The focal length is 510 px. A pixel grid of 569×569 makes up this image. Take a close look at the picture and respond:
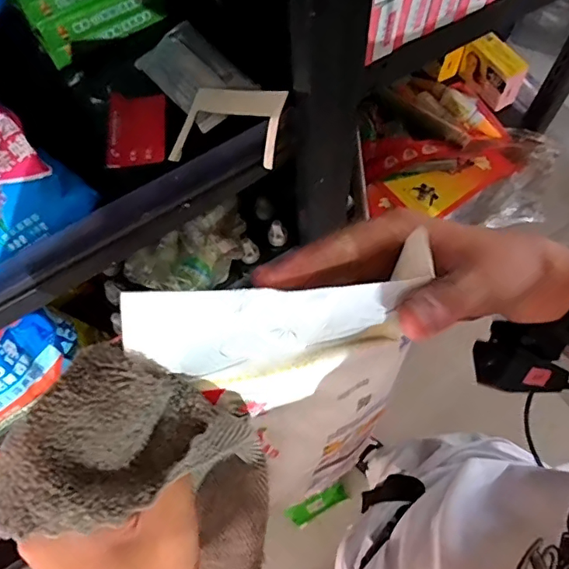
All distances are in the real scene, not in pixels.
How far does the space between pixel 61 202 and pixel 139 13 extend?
0.247 metres

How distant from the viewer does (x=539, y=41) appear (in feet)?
6.634

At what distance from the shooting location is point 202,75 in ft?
1.620

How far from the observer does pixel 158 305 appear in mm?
203

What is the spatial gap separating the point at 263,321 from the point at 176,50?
1.291 ft

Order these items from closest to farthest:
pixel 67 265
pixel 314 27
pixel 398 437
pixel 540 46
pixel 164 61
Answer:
pixel 314 27, pixel 67 265, pixel 164 61, pixel 398 437, pixel 540 46

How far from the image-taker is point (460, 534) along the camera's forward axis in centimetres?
38.0

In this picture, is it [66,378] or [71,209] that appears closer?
[66,378]

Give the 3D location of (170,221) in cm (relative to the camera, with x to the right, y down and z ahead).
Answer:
(-10.6, -5.8, 47.2)

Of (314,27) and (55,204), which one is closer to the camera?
(314,27)

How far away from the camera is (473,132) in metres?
0.766

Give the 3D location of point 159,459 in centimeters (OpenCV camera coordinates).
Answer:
(-5.1, 7.1, 20.8)

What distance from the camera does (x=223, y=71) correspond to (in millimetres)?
493

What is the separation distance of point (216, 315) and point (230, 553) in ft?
0.571

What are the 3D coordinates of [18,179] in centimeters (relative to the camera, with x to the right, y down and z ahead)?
(-20.2, -8.0, 38.7)

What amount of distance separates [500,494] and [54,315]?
513mm

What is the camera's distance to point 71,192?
0.418 meters

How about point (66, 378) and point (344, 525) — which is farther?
point (344, 525)

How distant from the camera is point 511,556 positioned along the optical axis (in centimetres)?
33.5

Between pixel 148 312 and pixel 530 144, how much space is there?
28.05 inches

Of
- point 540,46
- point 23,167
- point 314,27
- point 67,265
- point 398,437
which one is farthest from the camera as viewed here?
point 540,46

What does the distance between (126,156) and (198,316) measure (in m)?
0.315

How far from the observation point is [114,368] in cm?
19.9
